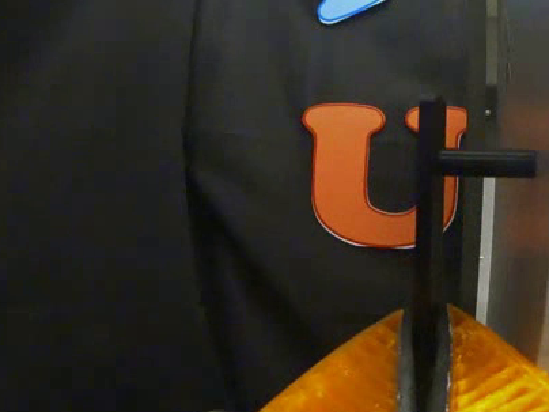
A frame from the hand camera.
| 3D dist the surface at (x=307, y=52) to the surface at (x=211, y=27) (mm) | 187 |
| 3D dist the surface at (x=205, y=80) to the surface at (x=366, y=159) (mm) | 324 |
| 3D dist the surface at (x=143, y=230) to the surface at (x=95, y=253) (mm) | 99 |
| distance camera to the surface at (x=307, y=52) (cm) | 73.3 |
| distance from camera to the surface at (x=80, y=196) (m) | 0.568 |
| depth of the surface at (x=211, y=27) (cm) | 72.5 |
